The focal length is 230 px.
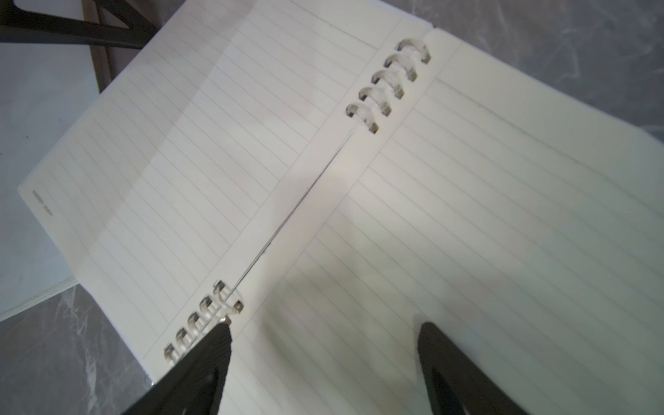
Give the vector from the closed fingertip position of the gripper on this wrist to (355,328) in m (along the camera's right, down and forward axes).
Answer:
(0.014, 0.005, 0.017)

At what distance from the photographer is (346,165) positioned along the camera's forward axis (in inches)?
4.75

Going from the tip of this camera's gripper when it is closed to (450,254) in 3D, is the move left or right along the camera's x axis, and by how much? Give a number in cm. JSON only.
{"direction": "right", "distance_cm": 5.7}

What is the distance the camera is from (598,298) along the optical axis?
0.09m

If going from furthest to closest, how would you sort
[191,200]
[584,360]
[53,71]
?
1. [53,71]
2. [191,200]
3. [584,360]

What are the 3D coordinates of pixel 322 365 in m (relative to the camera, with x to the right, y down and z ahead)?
(-0.001, 0.073, 0.113)

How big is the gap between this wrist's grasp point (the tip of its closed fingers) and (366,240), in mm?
44

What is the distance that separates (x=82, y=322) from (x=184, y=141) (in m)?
0.12

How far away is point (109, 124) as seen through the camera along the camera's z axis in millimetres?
156

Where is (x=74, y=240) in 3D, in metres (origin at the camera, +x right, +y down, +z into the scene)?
(-0.162, 0.022, 0.150)

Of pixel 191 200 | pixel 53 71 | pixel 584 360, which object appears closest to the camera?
pixel 584 360

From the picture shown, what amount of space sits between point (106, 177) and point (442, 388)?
210 mm

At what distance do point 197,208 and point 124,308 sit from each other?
0.07 meters

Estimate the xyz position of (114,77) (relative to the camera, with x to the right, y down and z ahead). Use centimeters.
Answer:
(-14.8, -8.2, 16.3)

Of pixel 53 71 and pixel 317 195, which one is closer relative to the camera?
pixel 317 195

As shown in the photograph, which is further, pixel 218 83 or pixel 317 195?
pixel 218 83

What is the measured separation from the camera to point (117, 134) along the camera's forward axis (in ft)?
0.50

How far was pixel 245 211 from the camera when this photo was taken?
0.13 meters

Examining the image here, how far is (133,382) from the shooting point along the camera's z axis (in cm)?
13.2

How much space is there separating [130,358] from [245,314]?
77mm

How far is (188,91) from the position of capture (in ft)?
0.48

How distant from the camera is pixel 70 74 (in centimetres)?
15.9

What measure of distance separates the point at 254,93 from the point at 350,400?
6.24 inches

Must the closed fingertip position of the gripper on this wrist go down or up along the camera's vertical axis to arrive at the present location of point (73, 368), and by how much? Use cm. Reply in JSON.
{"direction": "down", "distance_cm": 4.4}

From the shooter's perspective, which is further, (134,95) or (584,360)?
(134,95)

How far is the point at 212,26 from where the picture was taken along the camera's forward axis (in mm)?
150

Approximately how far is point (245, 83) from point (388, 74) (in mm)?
83
